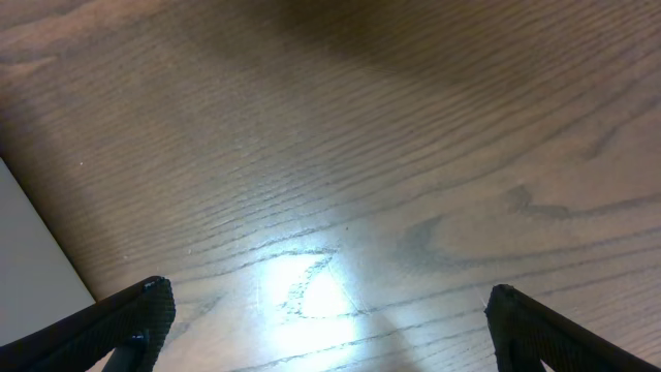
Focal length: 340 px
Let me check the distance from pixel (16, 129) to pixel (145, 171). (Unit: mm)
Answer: 85 mm
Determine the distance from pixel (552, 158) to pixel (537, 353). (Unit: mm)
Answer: 176 mm
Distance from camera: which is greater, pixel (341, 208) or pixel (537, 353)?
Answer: Pixel (341, 208)
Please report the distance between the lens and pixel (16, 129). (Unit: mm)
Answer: 213 mm
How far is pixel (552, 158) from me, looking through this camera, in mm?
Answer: 212 mm
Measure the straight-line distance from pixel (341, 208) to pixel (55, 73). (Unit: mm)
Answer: 197 mm
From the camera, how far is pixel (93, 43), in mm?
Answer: 201 mm
